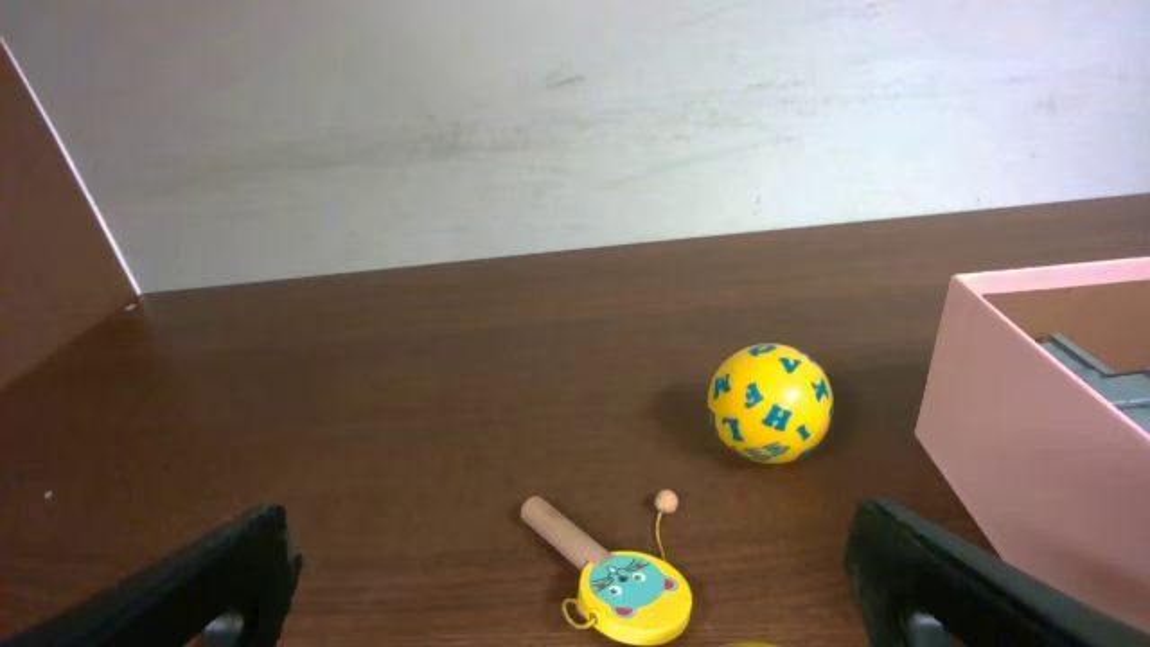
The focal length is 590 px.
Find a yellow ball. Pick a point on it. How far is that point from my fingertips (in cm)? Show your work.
Where the fingertips would meet: pixel (572, 531), depth ≈ 9.5 cm
Yellow ball: pixel (768, 396), depth ≈ 31.4 cm
Forward = object depth − fingertip depth = 31.4 − 9.5 = 21.9 cm
Right of the fingertips ≈ 10.3 cm
Down from the fingertips ≈ 0.5 cm
Straight-line distance = √(forward² + right² + down²) = √(21.9² + 10.3² + 0.5²) = 24.2 cm
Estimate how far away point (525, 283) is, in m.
0.589
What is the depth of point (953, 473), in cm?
30.7
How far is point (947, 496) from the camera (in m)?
0.303
